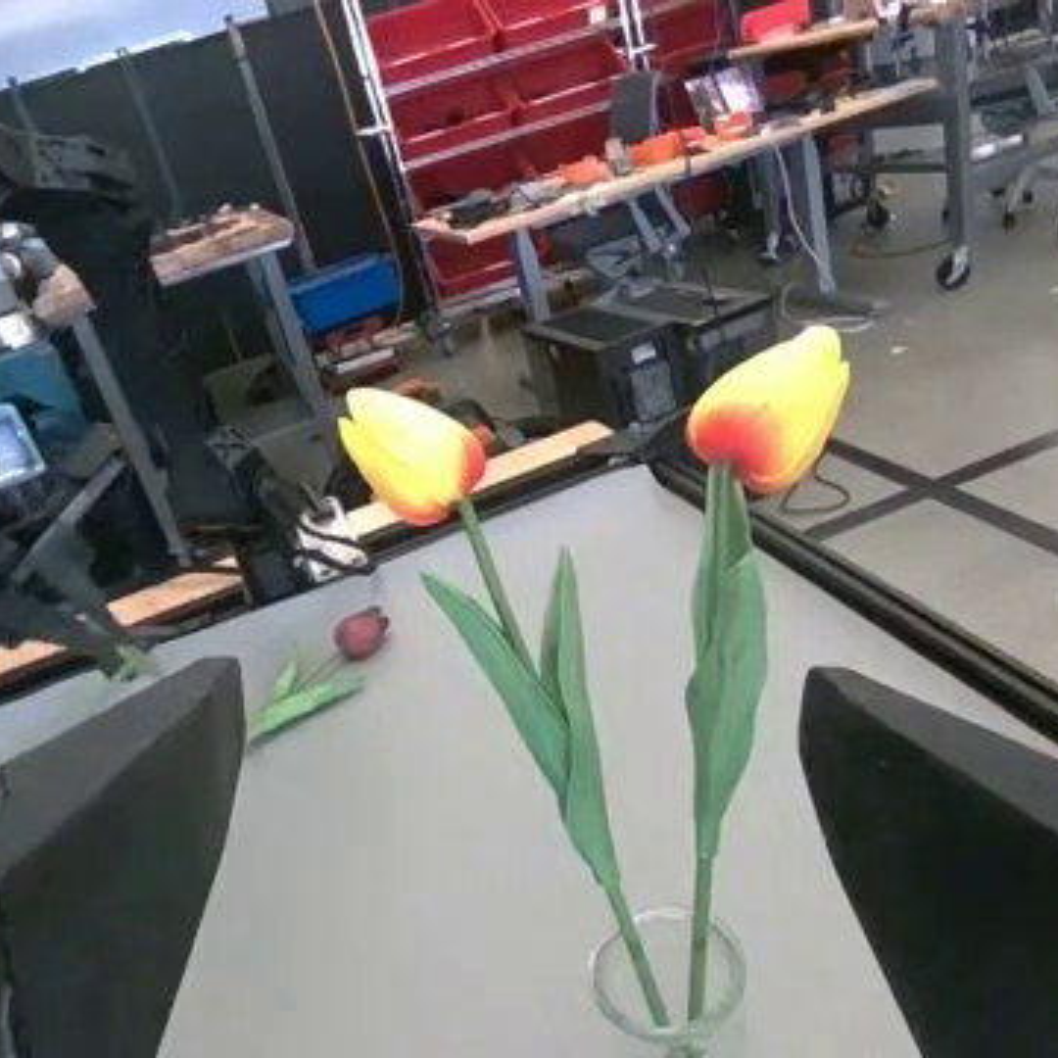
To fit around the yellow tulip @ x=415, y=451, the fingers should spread 3.1 centimeters.
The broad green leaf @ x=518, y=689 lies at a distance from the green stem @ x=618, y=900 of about 7.6 centimeters.
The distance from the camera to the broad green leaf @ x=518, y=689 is 28.7 centimeters.
